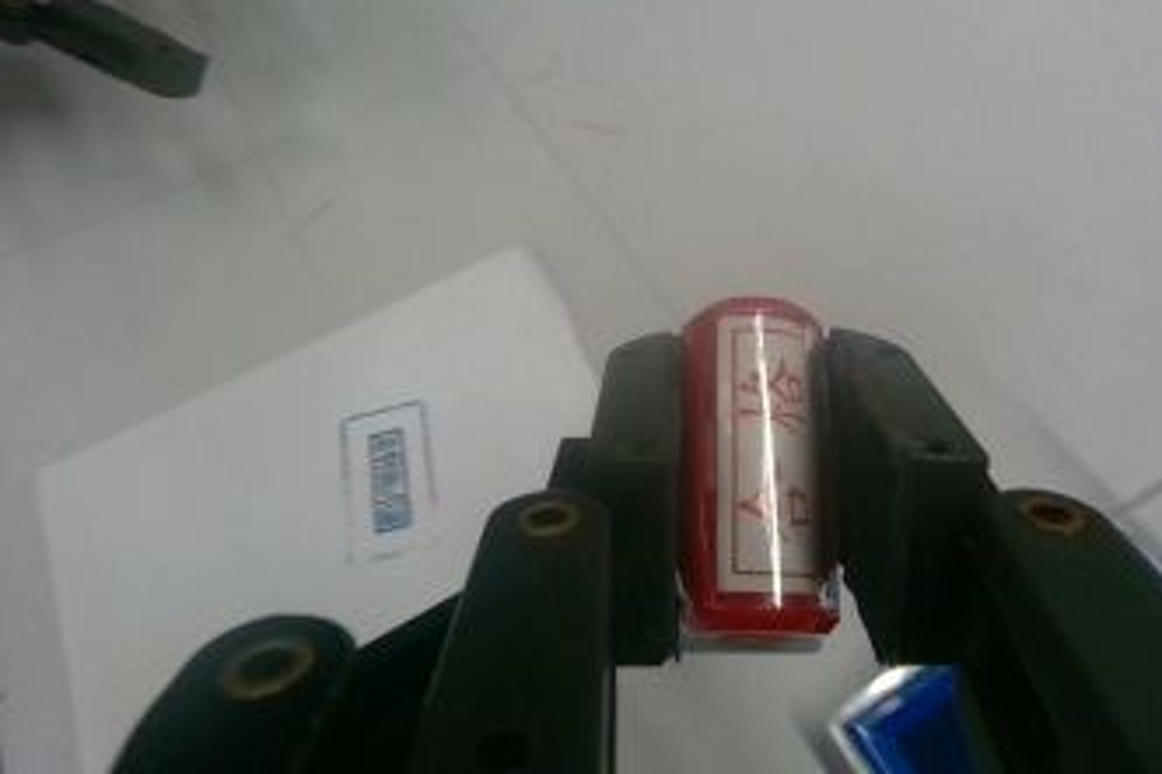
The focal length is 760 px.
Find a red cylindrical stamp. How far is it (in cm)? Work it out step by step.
Position in the image: (754, 562)
Edges: (742, 298), (762, 634)
Size in pixels = √((762 - 742)² + (634 - 298)²) = 337 px
True size ≈ 4.1 cm
Distance = focal length × true size / size in pixels = 760 × 4.1 / 337 = 9.2 cm
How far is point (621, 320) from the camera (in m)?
0.236
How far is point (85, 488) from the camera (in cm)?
21.1
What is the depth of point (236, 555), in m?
0.200
